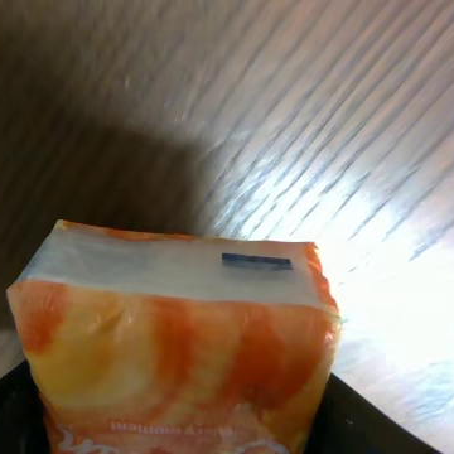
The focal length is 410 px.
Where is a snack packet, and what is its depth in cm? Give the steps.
Position in the image: (179, 327)
Edges: (19, 335), (337, 343)
Size in pixels = sqrt((337 - 19)^2 + (343 - 335)^2) = 318 px
Actual size: about 5.0 cm
Depth = focal length * actual size / size in pixels = 410 * 5.0 / 318 = 6.4 cm
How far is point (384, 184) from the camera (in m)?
0.11
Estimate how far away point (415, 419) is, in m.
0.14
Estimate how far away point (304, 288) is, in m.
0.07
